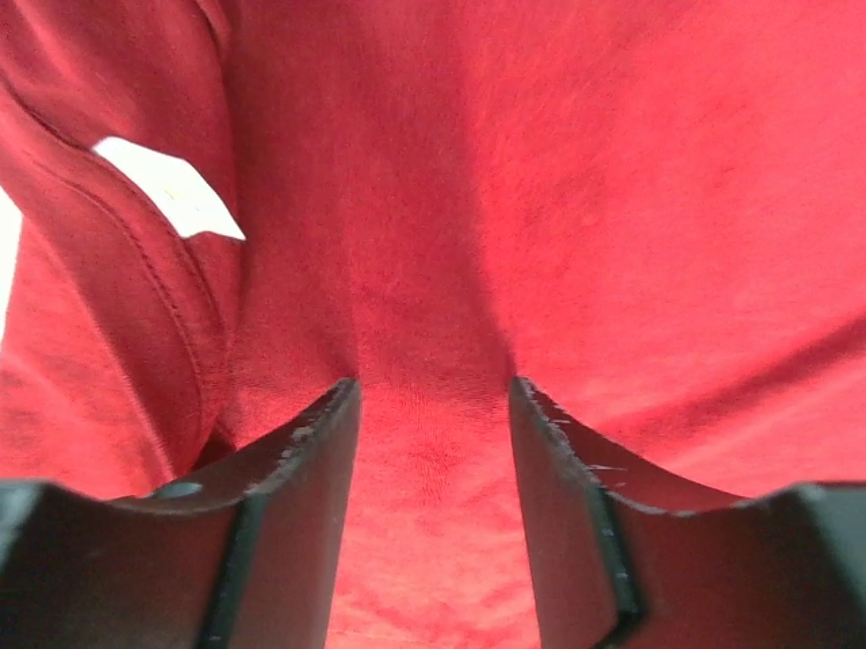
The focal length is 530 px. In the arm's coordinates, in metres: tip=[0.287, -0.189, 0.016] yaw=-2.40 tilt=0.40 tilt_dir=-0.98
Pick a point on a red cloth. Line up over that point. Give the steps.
Red cloth: pixel (600, 199)
Going straight down, the gripper lands at: (430, 385)
Offset right in the picture ≈ 0.041 m
Offset up in the picture ≈ 0.053 m
Picture right, in the arm's axes = (cos(yaw), sin(yaw)) = (cos(-2.40), sin(-2.40)) = (-0.737, -0.675)
Picture up, in the arm's axes = (-sin(yaw), cos(yaw)) = (0.675, -0.737)
Move = offset right × picture right + offset up × picture up = 0.041 × (-0.737, -0.675) + 0.053 × (0.675, -0.737) = (0.006, -0.067) m
Goal = tip + move = (0.287, -0.189) + (0.006, -0.067) = (0.293, -0.256) m
Distance to move = √(0.006² + (-0.067)²) = 0.067 m
Lined up before moving (within 0.02 m)? 0.067 ≥ 0.02, so no
